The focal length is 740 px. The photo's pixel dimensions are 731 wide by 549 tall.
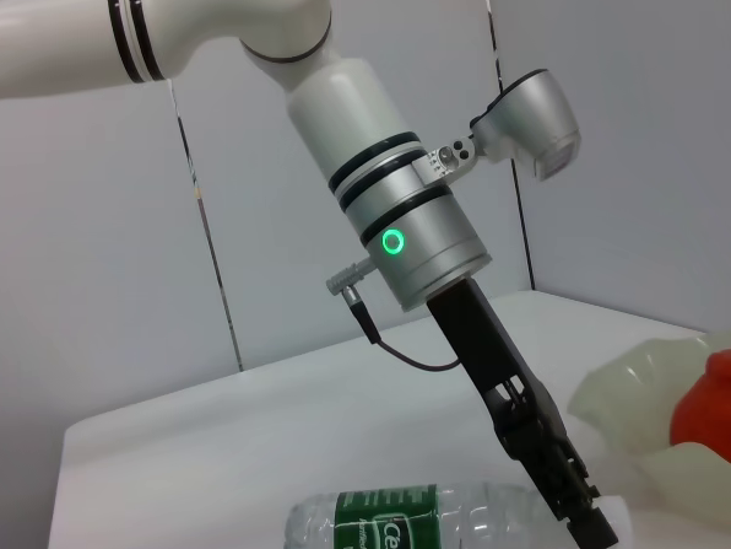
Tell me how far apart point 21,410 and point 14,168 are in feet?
0.921

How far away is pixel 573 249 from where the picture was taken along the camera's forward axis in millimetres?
896

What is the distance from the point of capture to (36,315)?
0.870 meters

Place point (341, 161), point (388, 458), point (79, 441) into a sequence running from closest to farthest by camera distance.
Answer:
point (341, 161) → point (388, 458) → point (79, 441)

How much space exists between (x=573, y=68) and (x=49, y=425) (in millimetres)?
727

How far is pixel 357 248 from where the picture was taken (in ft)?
3.133

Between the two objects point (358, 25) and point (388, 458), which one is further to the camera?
point (358, 25)

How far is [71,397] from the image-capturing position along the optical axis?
89.3cm

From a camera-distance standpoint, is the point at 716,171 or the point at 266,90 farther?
the point at 266,90

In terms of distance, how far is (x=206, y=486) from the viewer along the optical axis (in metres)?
0.621

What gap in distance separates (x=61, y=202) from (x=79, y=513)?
15.11 inches

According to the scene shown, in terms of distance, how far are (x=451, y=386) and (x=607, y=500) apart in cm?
33.4

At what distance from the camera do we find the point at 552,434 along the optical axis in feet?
1.236

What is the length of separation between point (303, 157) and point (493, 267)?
0.297m

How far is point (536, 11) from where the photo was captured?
0.849 meters

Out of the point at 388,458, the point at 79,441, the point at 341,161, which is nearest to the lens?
the point at 341,161

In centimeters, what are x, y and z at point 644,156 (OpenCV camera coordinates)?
(27.5, -11.6, 73.6)

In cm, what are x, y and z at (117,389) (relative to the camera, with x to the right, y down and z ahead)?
(-30.0, 13.9, 90.6)

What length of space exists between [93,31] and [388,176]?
0.172 metres

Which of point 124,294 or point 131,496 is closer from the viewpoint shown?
point 131,496

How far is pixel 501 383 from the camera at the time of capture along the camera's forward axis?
15.27 inches

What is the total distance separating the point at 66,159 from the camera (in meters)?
0.853

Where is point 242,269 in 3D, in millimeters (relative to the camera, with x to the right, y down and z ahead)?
(-153, -6, 923)
